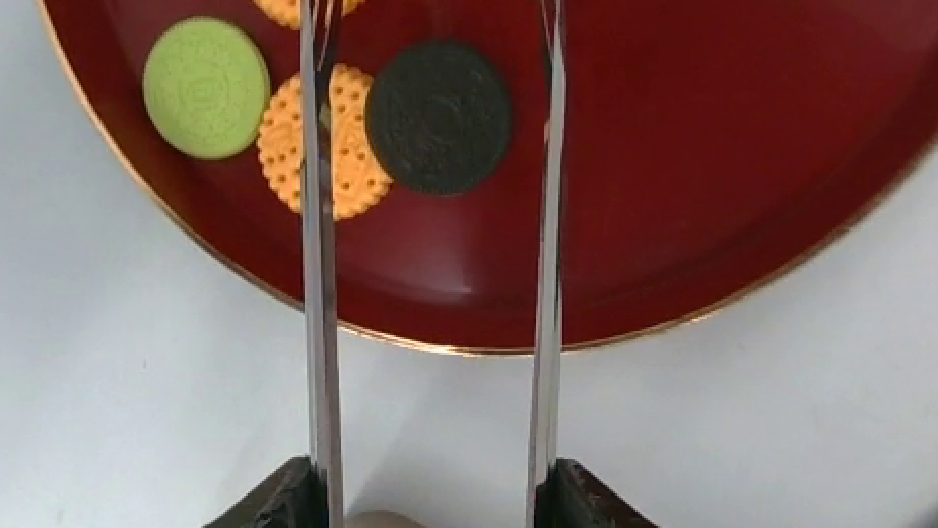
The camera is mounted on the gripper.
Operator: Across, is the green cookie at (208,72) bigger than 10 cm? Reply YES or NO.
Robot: NO
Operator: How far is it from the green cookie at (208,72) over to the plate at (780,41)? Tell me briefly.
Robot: I'd say 18.0 cm.
